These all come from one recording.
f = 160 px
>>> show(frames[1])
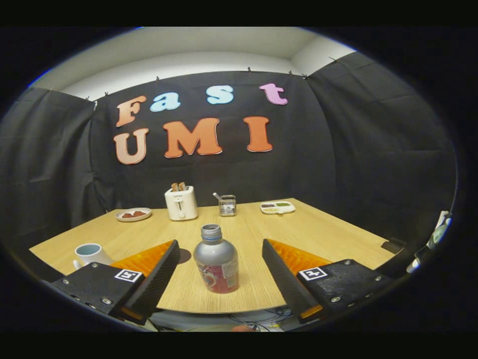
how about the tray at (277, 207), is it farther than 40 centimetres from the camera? Yes
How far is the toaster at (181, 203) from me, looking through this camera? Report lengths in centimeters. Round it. In this image, the depth of the toaster at (181, 203) is roughly 66 centimetres.
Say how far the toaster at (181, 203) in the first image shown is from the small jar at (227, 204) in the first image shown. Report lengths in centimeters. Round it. In the real scene, the toaster at (181, 203) in the first image shown and the small jar at (227, 204) in the first image shown are separated by 20 centimetres, point to point.
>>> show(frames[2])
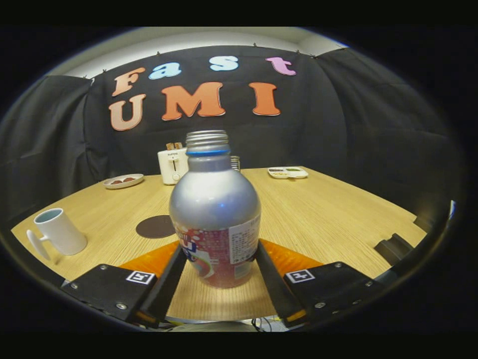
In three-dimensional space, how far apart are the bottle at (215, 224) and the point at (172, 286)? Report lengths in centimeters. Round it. The bottle at (215, 224) and the point at (172, 286) sit about 6 centimetres from each other.
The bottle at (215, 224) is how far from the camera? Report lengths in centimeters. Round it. The image puts the bottle at (215, 224) at a depth of 10 centimetres.
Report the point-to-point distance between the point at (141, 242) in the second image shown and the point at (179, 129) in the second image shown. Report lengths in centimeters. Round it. Between the point at (141, 242) in the second image shown and the point at (179, 129) in the second image shown, the distance is 77 centimetres.
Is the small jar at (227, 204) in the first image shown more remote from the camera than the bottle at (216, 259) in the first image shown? Yes
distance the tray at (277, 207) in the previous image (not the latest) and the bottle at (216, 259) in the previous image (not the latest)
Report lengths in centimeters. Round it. Taking depth into account, the tray at (277, 207) in the previous image (not the latest) and the bottle at (216, 259) in the previous image (not the latest) are 57 centimetres apart.
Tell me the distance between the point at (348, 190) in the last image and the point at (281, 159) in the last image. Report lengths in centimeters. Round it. Measured point to point, the point at (348, 190) in the last image and the point at (281, 159) in the last image are 49 centimetres apart.
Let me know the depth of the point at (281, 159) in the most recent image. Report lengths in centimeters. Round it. From the lens, the point at (281, 159) in the most recent image is about 89 centimetres away.
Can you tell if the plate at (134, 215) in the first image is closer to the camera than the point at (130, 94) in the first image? Yes
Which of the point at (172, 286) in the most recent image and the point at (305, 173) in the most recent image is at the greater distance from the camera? Between the point at (172, 286) in the most recent image and the point at (305, 173) in the most recent image, the greater distance from the camera belongs to the point at (305, 173) in the most recent image.
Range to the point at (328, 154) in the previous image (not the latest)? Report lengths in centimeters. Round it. Looking through the camera, the point at (328, 154) in the previous image (not the latest) is about 96 centimetres away.
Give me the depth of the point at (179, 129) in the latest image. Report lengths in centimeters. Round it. In camera coordinates, the point at (179, 129) in the latest image has a depth of 82 centimetres.
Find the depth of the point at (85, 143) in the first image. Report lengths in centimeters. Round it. In camera coordinates, the point at (85, 143) in the first image has a depth of 76 centimetres.
